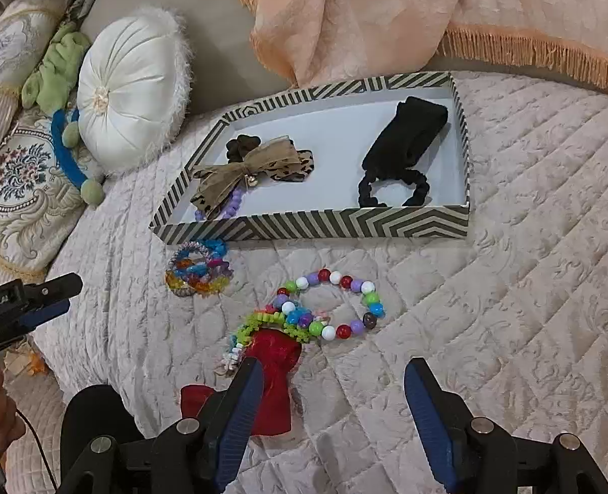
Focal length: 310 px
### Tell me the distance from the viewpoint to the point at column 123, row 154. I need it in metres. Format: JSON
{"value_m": 0.557}

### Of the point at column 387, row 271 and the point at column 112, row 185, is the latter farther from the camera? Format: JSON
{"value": true}

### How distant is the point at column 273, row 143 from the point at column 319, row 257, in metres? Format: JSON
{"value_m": 0.147}

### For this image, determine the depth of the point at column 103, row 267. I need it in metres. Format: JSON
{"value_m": 0.406}

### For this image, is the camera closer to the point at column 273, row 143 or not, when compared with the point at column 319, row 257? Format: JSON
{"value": false}

